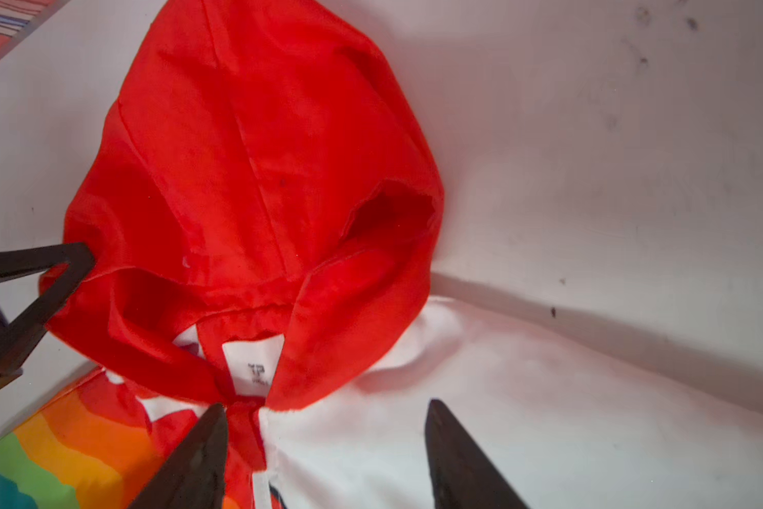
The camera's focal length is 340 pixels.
Given a maximum fingertip travel of 0.3 m, is the white label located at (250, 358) within reach of the gripper?
Yes
Which horizontal side of the robot's hand does the hood occupy in the photo?
Left
Direction in the image for moving the hood to the white label? Answer up or down.
Down
